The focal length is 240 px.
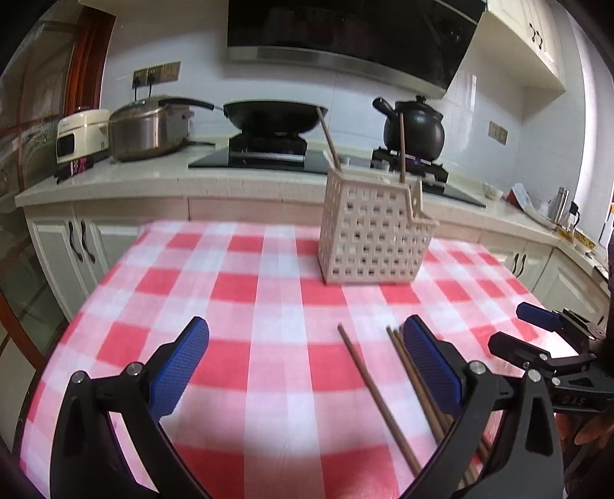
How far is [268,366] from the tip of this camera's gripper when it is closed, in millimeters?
103

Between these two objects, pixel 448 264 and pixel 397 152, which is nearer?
pixel 448 264

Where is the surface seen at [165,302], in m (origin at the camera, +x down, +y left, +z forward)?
(0.060, 0.169, 0.244)

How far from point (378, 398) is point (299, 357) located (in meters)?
0.084

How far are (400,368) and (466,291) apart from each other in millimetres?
225

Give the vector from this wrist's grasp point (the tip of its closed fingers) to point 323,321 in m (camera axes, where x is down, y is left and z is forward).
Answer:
(0.042, -0.020, 0.127)

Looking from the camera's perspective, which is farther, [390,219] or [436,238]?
[436,238]

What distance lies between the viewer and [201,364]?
18.6 centimetres

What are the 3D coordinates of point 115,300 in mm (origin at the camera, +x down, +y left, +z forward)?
(60, 242, 225)

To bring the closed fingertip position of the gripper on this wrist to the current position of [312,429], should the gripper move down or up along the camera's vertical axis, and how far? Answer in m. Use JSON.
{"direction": "down", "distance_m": 0.104}

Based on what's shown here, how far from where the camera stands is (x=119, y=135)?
479 millimetres

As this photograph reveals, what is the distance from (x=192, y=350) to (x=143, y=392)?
38mm

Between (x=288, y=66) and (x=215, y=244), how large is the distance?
824 mm

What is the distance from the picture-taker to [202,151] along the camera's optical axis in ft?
2.226

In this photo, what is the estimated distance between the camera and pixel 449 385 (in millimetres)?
64

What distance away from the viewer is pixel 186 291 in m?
0.267

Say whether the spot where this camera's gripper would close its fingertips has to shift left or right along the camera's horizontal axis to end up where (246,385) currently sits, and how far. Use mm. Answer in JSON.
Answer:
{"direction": "left", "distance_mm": 51}

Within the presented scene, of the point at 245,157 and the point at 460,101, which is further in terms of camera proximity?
the point at 460,101

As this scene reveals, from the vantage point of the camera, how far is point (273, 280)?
0.312 meters

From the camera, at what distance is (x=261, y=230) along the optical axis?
43.6 cm

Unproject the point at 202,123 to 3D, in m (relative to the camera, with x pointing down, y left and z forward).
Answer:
(-0.547, 0.437, 0.827)

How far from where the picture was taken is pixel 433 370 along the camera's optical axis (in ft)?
0.253

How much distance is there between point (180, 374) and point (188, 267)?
25.9cm

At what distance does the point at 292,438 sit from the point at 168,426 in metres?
0.100

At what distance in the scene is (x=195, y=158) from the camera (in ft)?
1.860

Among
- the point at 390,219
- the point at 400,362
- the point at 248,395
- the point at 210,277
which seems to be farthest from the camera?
the point at 210,277

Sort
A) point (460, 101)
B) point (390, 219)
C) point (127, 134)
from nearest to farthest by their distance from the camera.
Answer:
point (390, 219), point (127, 134), point (460, 101)
